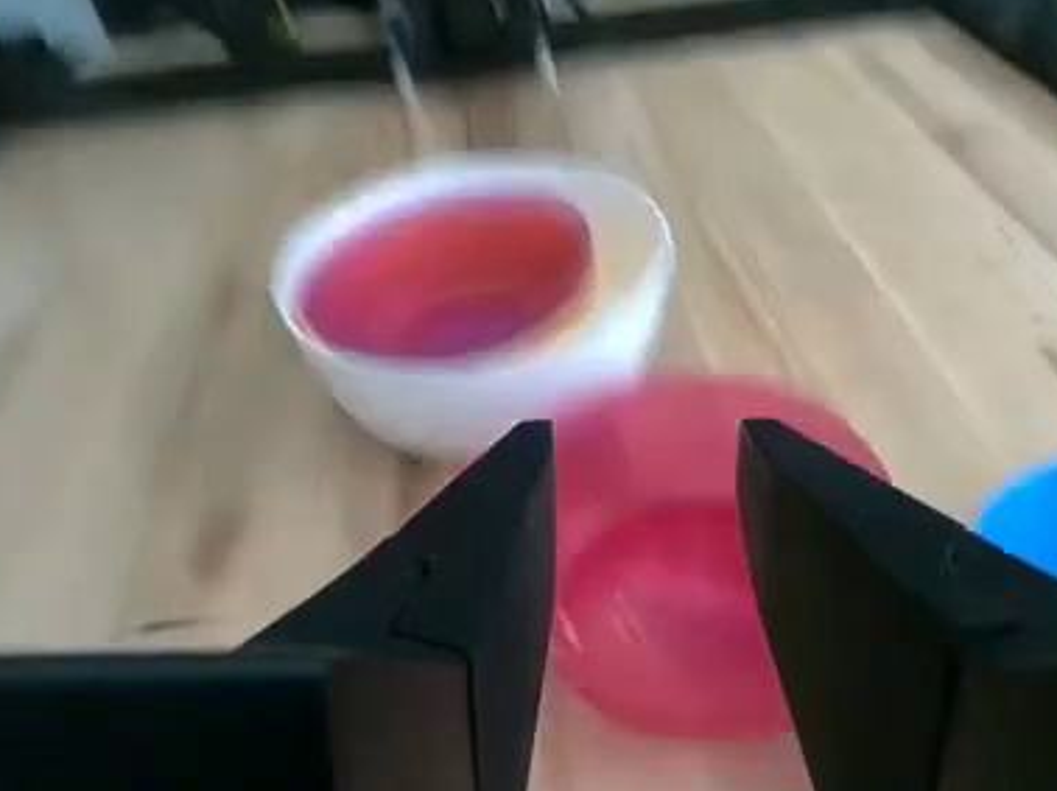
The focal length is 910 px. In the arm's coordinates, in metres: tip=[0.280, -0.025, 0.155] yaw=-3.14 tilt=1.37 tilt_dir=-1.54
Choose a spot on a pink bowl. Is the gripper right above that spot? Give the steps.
Pink bowl: at (661, 591)
Spot straight below the gripper: below the image
Error right in the image ≈ 0.001 m
Error up in the image ≈ 0.114 m
Image right, in the arm's axes = (cos(yaw), sin(yaw)) = (cos(-3.14), sin(-3.14)) = (-1.000, -0.002)
Image up, in the arm's axes = (-sin(yaw), cos(yaw)) = (0.002, -1.000)
Move = error right * image right + error up * image up = 0.001 * (-1.000, -0.002) + 0.114 * (0.002, -1.000) = (-0.001, -0.114) m
New position = tip + move = (0.280, -0.025) + (-0.001, -0.114) = (0.279, -0.139) m
Distance to move = sqrt((-0.001)^2 + (-0.114)^2) = 0.114 m
Lined up (within 0.02 m)? 0.114 >= 0.02, so no
